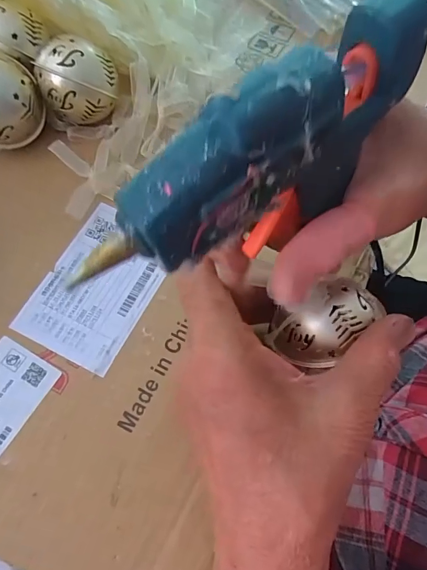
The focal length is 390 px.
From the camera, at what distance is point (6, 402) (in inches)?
8.73

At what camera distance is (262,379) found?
0.493 feet

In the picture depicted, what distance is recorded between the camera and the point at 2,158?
0.29 m

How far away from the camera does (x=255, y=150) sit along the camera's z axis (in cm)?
10.8

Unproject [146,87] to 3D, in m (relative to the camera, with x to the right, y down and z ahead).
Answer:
(-0.046, -0.133, 0.272)

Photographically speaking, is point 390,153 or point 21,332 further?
point 21,332

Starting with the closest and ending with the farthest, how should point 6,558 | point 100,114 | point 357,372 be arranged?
1. point 357,372
2. point 6,558
3. point 100,114

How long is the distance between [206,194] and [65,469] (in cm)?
17.9

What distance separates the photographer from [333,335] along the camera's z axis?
0.19 meters

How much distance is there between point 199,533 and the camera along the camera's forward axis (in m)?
0.19

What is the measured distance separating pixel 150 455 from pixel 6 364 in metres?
0.10

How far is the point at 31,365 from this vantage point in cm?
23.0

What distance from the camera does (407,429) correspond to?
0.792ft

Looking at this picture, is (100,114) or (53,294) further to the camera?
(100,114)

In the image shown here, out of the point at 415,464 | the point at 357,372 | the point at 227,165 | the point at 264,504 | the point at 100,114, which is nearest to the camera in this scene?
the point at 227,165

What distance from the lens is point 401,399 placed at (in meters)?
0.26

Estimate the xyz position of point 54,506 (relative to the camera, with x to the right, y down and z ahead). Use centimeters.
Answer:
(-8.5, 11.8, 19.8)

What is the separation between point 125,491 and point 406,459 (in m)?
0.17

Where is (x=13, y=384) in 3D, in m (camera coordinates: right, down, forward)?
(-0.118, 0.059, 0.226)

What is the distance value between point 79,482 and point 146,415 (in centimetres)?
4.9

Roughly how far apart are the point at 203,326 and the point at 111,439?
4.03 inches

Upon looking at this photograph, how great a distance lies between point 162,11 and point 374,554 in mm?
398

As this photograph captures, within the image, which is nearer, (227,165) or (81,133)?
(227,165)
